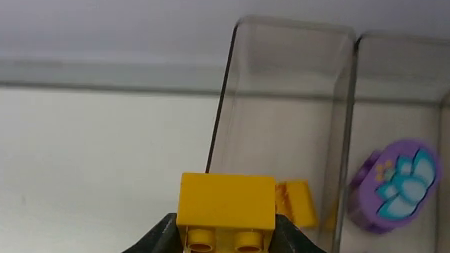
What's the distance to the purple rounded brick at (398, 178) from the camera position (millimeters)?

248 mm

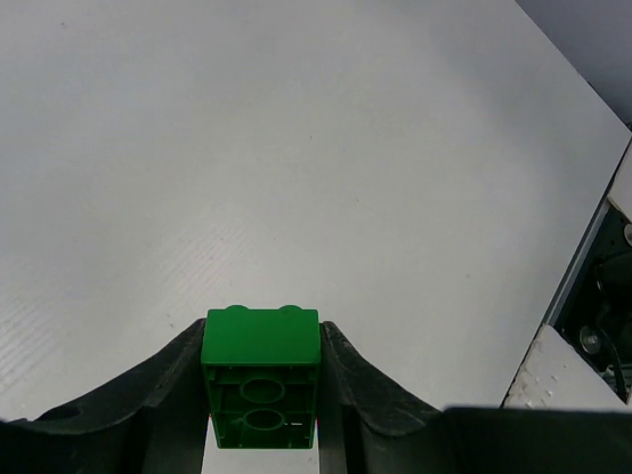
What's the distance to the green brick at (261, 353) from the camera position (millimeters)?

114 mm

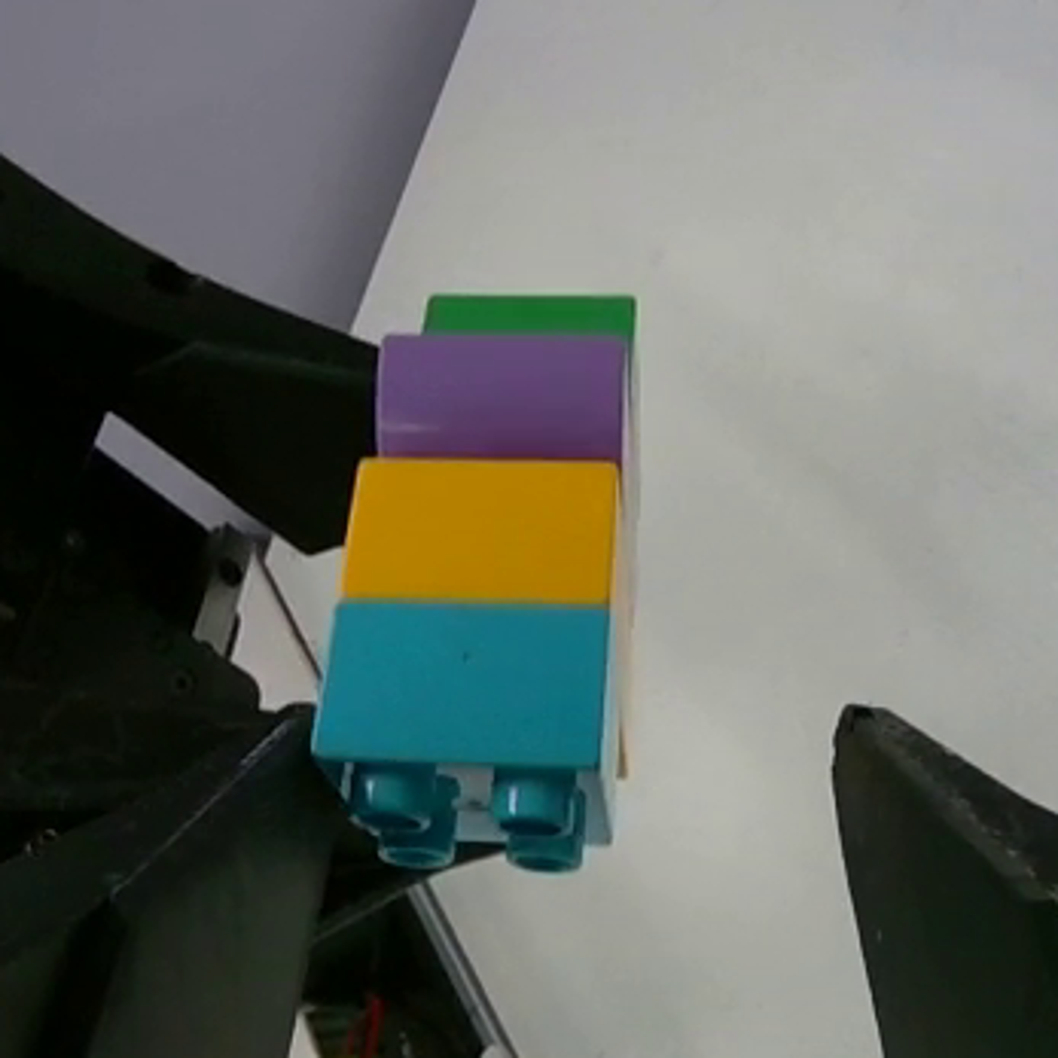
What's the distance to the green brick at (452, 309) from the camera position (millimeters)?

180 mm

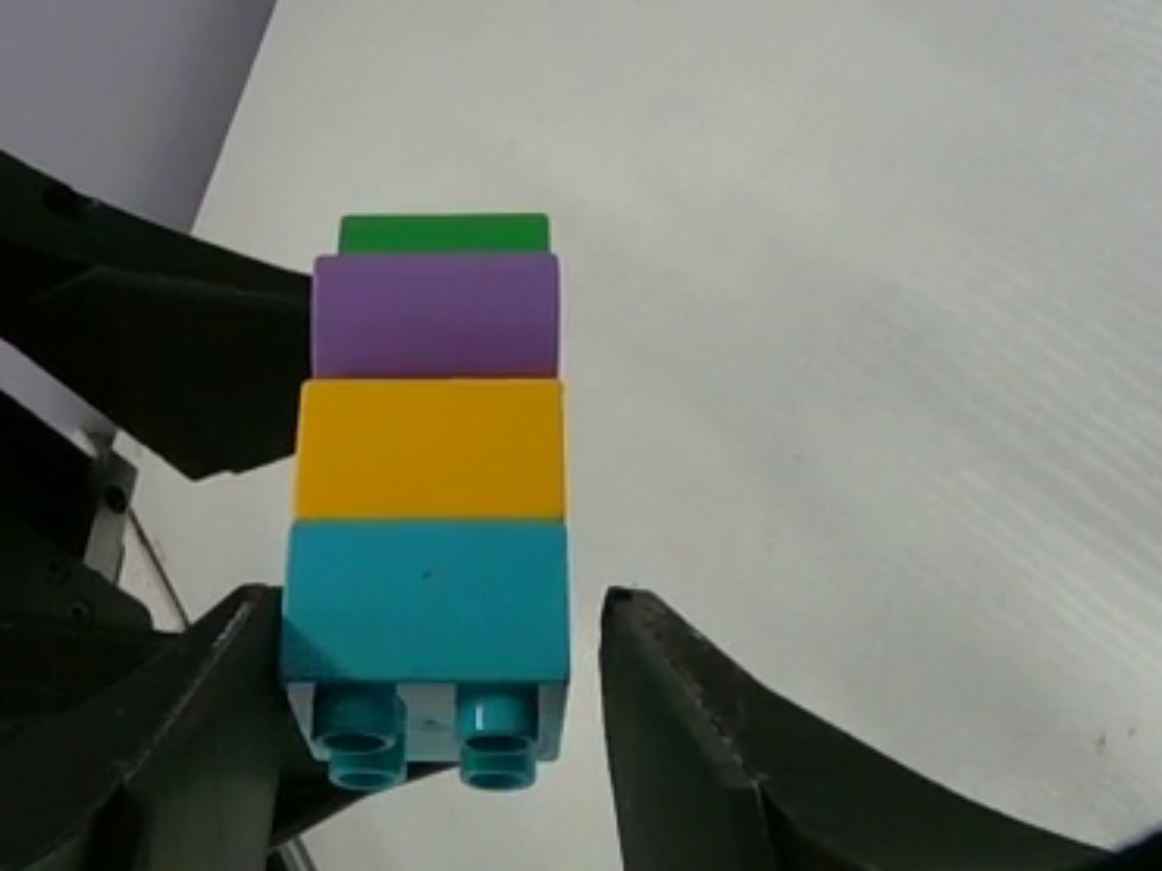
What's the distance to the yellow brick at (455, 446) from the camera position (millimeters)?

143 mm

